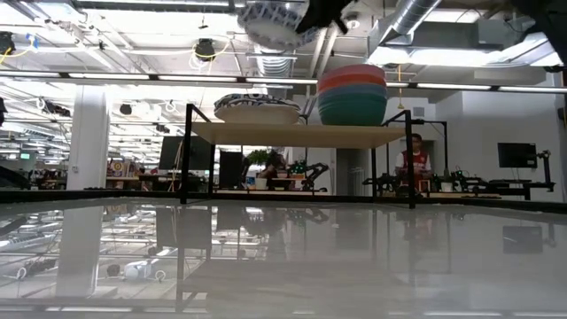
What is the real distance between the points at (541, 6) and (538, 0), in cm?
1.1
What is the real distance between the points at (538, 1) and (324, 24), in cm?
37.3
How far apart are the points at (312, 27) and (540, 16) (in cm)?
40.6
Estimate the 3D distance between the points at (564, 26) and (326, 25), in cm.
41.0
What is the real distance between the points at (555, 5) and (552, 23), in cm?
2.5
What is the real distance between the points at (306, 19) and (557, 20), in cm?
43.1
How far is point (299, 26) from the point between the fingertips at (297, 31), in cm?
1.4
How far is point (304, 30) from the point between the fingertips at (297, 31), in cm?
1.8
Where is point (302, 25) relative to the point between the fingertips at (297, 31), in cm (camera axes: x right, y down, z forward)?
1.1, -0.5, -2.0
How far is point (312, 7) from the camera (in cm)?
64.6
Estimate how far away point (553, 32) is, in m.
0.425
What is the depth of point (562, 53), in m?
0.428
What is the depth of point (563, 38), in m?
0.409
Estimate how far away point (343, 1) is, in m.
0.618
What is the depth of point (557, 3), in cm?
41.5
